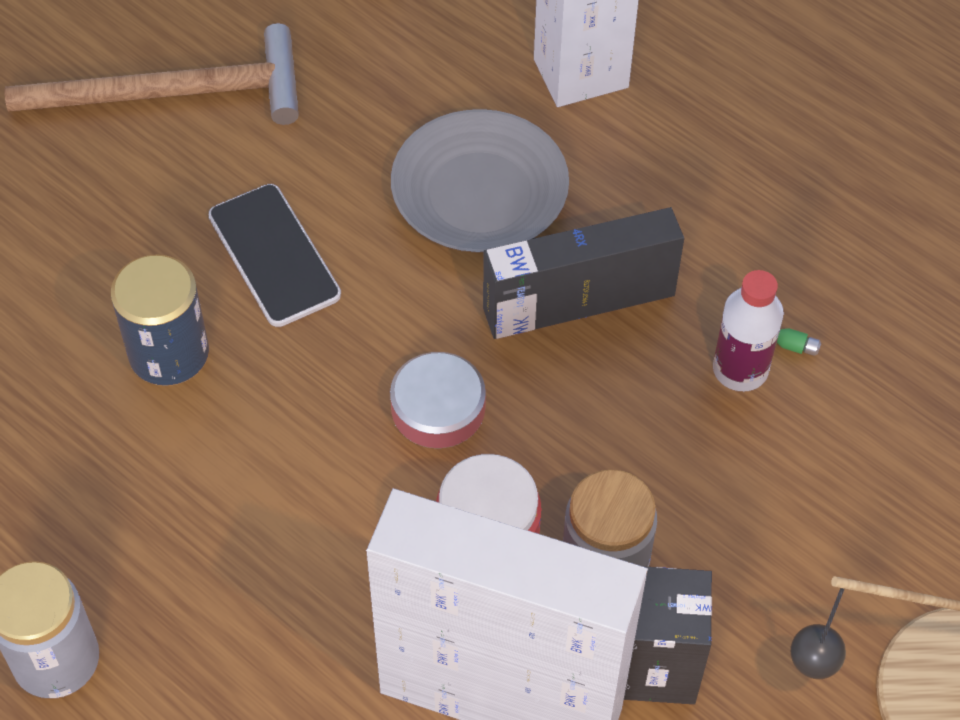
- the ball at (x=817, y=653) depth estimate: 1.48 m.
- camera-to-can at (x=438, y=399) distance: 1.70 m.
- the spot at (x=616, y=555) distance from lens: 1.57 m.
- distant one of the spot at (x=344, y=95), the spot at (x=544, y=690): The spot at (x=344, y=95).
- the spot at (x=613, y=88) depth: 1.93 m.
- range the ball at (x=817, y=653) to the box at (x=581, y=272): 0.43 m.
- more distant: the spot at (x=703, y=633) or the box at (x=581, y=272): The box at (x=581, y=272).
